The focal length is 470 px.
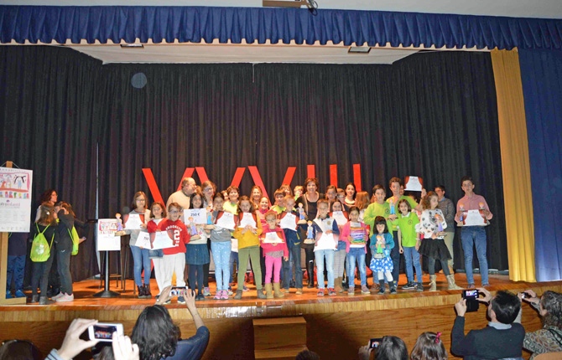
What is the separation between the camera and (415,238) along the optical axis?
6645 mm

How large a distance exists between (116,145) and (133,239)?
12.3ft

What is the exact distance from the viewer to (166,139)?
9.86 metres

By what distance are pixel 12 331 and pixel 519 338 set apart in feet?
15.2

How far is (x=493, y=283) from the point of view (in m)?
7.09

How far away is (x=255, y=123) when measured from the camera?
1007 cm

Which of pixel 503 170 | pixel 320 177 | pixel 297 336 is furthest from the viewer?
pixel 320 177

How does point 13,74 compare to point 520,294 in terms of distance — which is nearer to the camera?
point 520,294

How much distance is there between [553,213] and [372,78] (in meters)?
4.68

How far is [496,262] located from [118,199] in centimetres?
740

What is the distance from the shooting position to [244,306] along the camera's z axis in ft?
15.4

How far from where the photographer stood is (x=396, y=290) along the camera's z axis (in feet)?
21.4

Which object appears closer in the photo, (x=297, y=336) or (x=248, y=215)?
(x=297, y=336)

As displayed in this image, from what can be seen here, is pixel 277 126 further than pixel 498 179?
Yes

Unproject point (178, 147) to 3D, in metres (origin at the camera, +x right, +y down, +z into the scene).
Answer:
(-2.15, -0.67, 9.84)

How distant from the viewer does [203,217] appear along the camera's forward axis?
251 inches

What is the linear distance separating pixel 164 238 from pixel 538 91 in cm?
619

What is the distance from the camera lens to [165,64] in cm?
998

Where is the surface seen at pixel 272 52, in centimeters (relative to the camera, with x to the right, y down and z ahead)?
(-18, -255, 940)

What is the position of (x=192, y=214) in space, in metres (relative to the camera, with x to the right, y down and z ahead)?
(-1.20, 0.47, 6.37)

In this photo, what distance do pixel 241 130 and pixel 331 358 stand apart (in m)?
6.24

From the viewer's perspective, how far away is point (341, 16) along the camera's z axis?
676 centimetres

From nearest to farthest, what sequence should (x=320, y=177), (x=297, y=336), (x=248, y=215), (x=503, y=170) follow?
(x=297, y=336) → (x=248, y=215) → (x=503, y=170) → (x=320, y=177)
